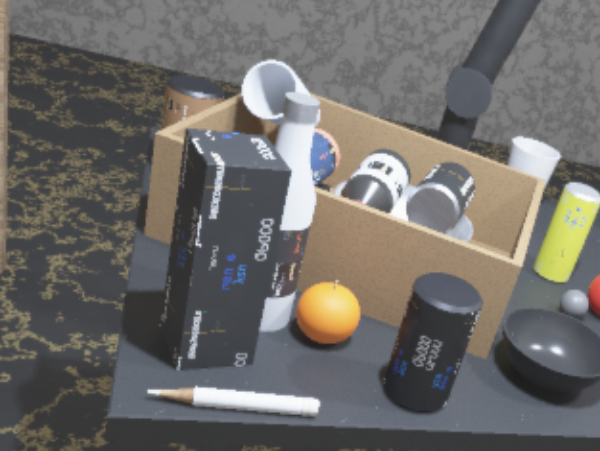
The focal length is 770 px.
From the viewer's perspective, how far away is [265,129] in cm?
112.7

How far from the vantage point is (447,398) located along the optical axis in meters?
0.718

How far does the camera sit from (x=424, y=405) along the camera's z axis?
2.312ft

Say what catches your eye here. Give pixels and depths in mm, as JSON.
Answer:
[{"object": "box", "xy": [223, 246], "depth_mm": 663}, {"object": "can", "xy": [441, 198], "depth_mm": 900}, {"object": "marker", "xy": [242, 400], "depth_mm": 670}]

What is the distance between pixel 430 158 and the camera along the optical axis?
1.062 metres

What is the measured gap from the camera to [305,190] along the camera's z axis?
732mm

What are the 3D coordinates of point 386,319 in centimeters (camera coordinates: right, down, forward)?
(9.1, 10.2, 84.2)

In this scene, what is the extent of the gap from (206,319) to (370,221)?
0.680ft

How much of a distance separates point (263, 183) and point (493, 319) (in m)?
0.303

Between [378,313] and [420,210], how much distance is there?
5.80 inches

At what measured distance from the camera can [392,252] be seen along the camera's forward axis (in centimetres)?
81.0

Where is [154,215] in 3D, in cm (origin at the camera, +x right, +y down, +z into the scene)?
(-15.2, -0.8, 89.9)

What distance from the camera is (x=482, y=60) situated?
1043mm

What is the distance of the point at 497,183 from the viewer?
103.7cm
